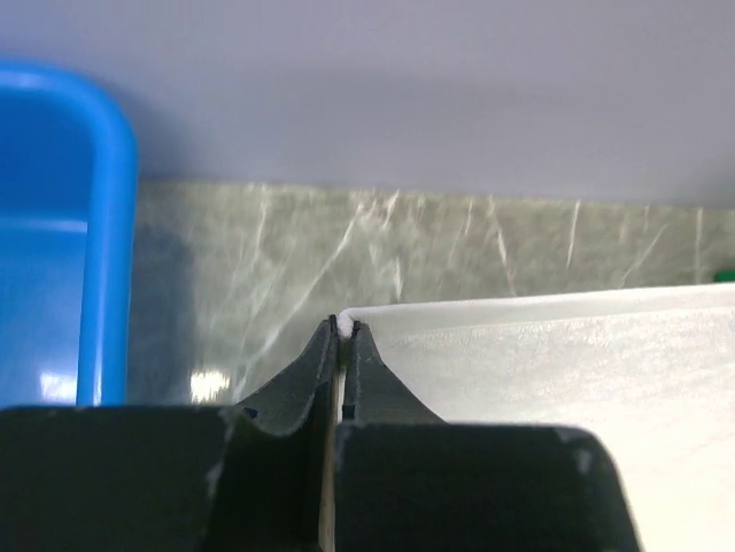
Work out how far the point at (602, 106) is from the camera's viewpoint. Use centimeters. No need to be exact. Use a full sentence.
Looking through the camera, the point at (602, 106) is about 26 centimeters away.
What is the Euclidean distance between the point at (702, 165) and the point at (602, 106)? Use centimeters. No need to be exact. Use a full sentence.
Taking depth into account, the point at (702, 165) and the point at (602, 106) are 16 centimeters apart.
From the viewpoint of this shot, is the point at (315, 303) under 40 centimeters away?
Yes
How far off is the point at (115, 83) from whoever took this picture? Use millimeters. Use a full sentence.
From the viewpoint of this photo, the point at (115, 83) is 216 millimeters away.
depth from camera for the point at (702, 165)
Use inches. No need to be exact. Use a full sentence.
Along the camera's viewing axis, the point at (702, 165) is 14 inches out.
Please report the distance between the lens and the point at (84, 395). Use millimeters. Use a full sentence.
The z-distance from the camera to the point at (84, 395) is 174 millimeters.
